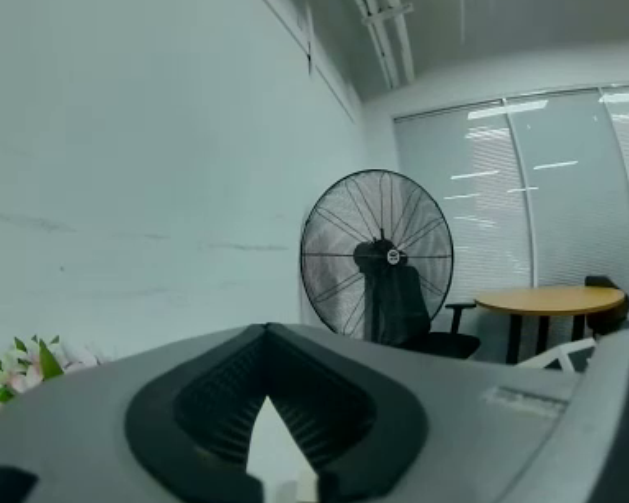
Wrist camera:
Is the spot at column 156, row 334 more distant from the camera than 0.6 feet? Yep.
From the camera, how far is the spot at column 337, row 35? Approx. 6.1 feet.
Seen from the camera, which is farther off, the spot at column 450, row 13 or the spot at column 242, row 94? The spot at column 450, row 13.
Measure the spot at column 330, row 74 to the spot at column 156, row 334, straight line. Approx. 6.1 feet.
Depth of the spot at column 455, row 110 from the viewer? Approx. 7.0 feet.
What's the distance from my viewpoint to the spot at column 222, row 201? Approx. 1.9 feet.
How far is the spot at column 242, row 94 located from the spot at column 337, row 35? Approx. 6.6 feet.
